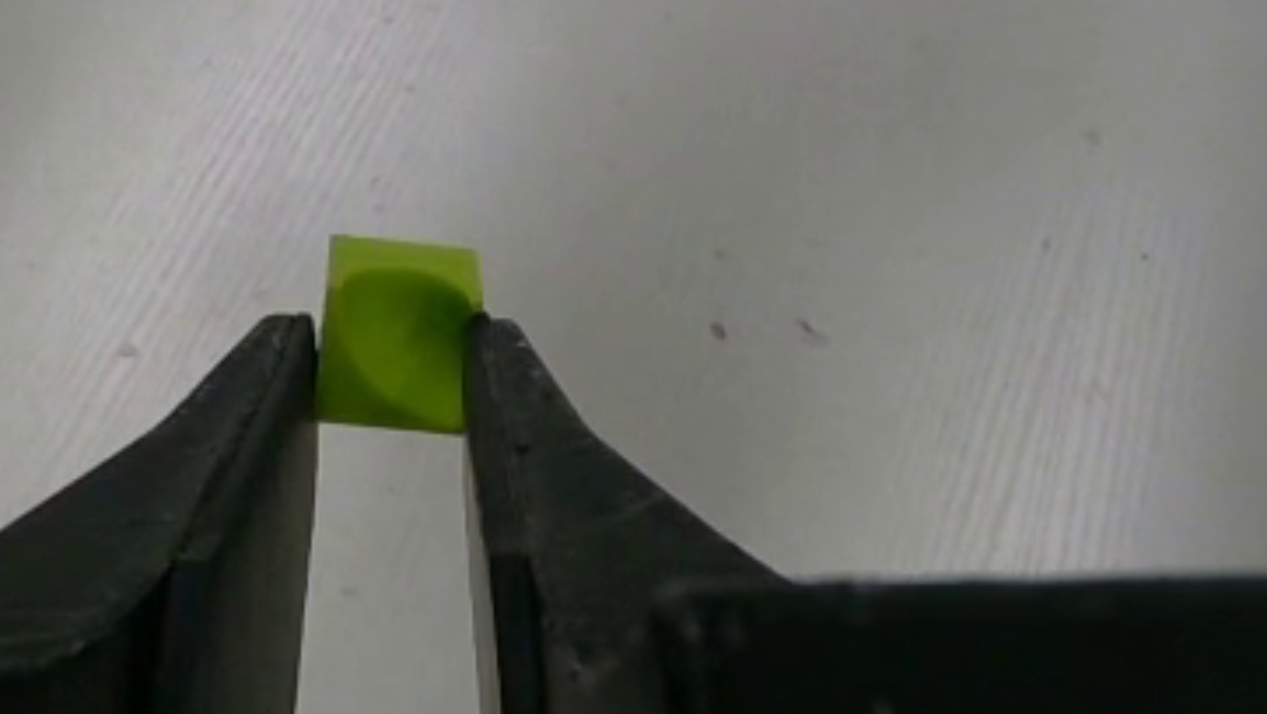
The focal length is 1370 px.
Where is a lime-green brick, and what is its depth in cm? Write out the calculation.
Pixel: (400, 299)
Edge pixels: (322, 327), (465, 341)
Apparent span = √((465 - 322)² + (341 - 327)²) = 144 px
Physical span ≈ 1.5 cm
Depth = focal length × physical span / apparent span = 1370 × 1.5 / 144 = 14.3 cm
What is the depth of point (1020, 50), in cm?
45.1
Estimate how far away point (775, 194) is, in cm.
42.7
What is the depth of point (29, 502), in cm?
38.0
